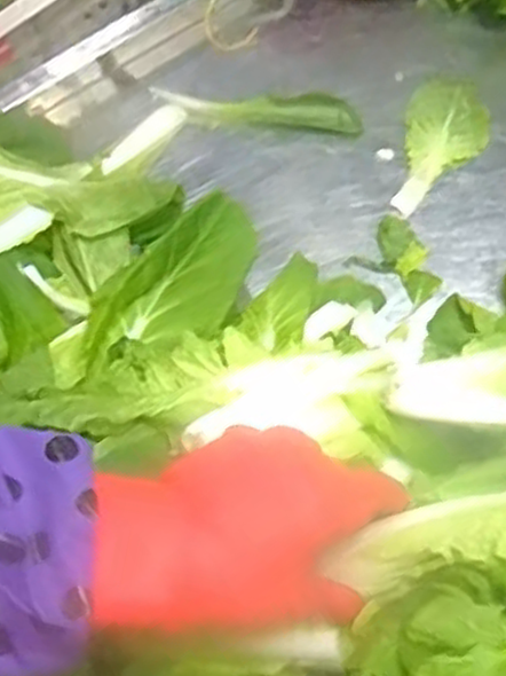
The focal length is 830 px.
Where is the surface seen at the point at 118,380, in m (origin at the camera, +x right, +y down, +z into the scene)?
(-0.073, 0.025, 0.458)

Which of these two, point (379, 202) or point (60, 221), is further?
point (379, 202)

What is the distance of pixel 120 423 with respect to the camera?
1.390ft

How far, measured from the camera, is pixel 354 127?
609mm

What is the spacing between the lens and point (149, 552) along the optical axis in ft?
1.068

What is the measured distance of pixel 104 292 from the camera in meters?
0.494

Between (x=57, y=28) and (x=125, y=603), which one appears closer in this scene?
(x=125, y=603)

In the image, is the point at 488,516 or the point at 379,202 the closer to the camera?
the point at 488,516

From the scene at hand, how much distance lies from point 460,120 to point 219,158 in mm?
171

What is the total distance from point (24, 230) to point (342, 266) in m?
0.201

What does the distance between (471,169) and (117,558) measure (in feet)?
1.296

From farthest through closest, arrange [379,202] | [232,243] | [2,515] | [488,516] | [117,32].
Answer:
1. [117,32]
2. [379,202]
3. [232,243]
4. [488,516]
5. [2,515]

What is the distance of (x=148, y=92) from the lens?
639mm

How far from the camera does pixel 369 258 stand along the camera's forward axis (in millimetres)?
564

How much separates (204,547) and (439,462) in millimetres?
161

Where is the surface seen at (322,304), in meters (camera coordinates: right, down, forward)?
(0.045, -0.020, 0.536)

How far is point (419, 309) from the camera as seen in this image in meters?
0.542

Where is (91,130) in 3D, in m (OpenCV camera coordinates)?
(-0.115, -0.145, 0.636)

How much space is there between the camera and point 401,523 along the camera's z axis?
395 mm

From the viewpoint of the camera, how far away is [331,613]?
0.384 m

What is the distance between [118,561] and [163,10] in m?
0.473

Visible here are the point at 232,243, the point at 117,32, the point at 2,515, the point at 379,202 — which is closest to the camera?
the point at 2,515

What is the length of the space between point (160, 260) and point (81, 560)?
0.247 meters
